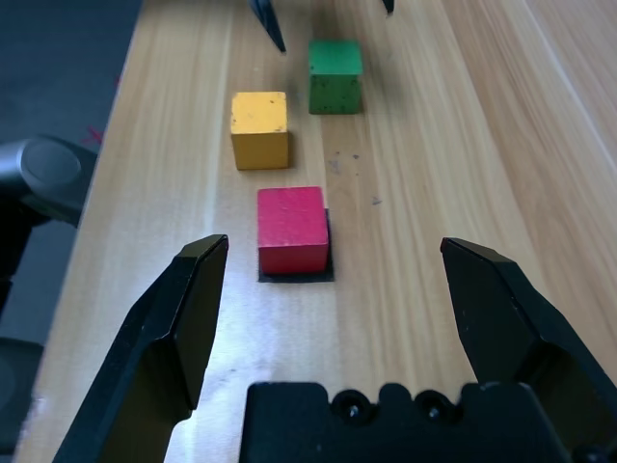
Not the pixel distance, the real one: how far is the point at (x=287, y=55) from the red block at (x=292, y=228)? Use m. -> ~0.210 meters
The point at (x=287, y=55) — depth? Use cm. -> ~35.2 centimeters
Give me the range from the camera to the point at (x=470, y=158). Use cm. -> ~29.5 centimeters
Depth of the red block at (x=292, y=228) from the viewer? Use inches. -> ~8.6 inches
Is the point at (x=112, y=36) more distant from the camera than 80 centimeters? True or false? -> true
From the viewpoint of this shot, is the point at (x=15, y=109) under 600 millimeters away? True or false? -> false
